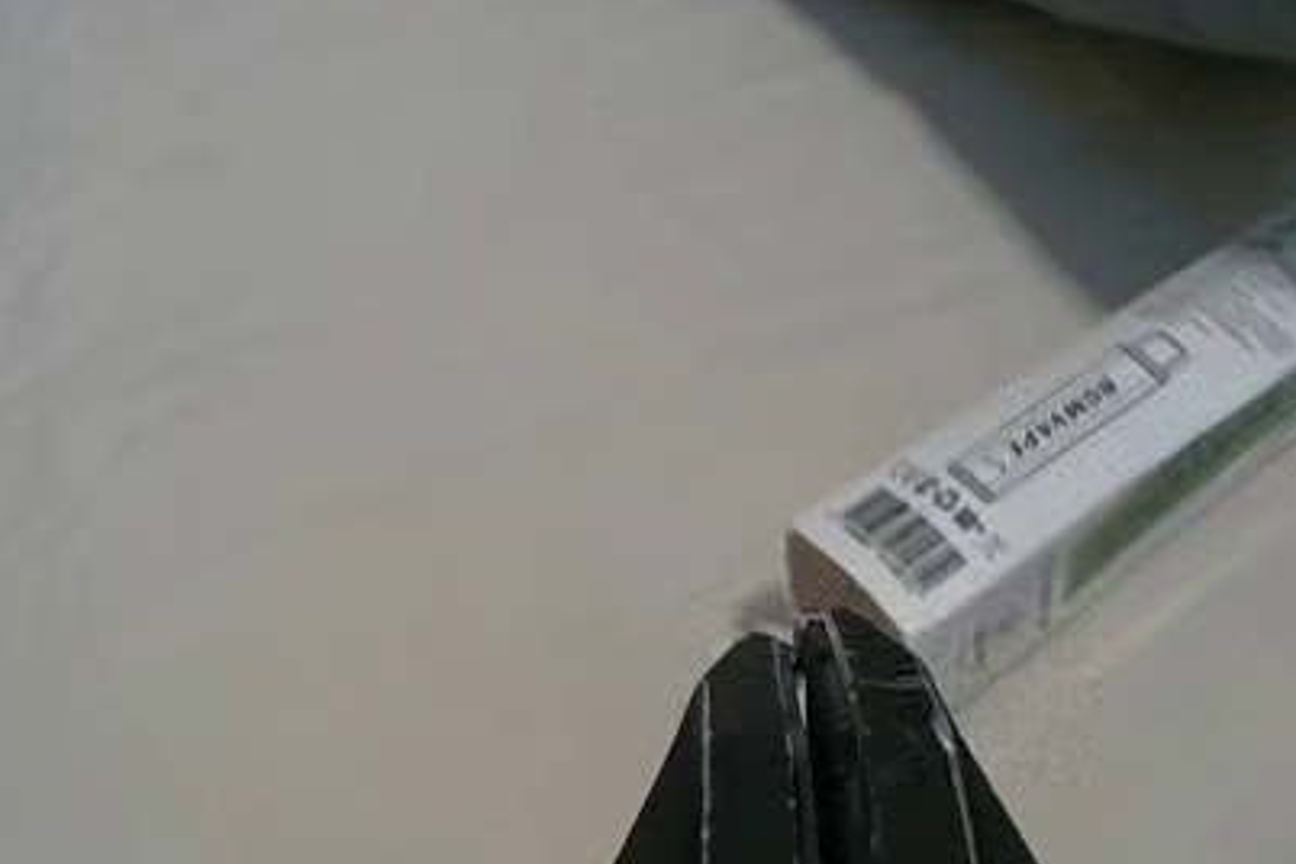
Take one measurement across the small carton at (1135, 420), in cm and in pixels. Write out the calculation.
Real size ≈ 3.8 cm
Edge pixels: (1084, 343), (1195, 510)
Size in pixels = √((1195 - 1084)² + (510 - 343)²) = 201 px
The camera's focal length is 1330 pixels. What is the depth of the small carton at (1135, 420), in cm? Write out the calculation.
Depth = focal length × real size / size in pixels = 1330 × 3.8 / 201 = 25.1 cm
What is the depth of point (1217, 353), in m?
0.235
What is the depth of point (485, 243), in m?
0.331
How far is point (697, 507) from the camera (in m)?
0.272
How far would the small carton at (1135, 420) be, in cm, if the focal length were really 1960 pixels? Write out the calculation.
Depth = focal length × real size / size in pixels = 1960 × 3.8 / 201 = 37.1 cm
